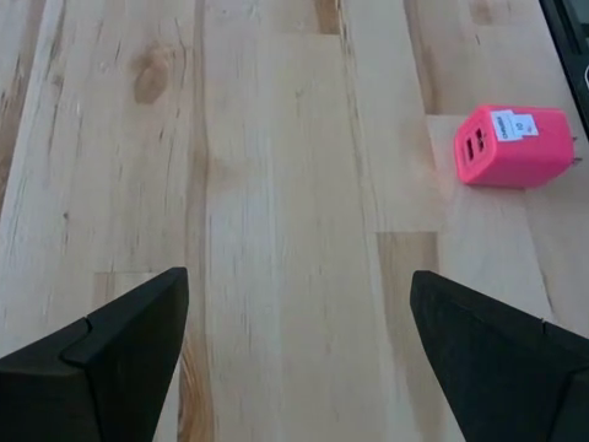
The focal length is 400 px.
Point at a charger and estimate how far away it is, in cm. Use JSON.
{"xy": [513, 145], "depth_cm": 18.4}
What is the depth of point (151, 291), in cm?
8.9
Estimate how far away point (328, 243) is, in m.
0.196
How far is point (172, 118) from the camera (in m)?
0.215
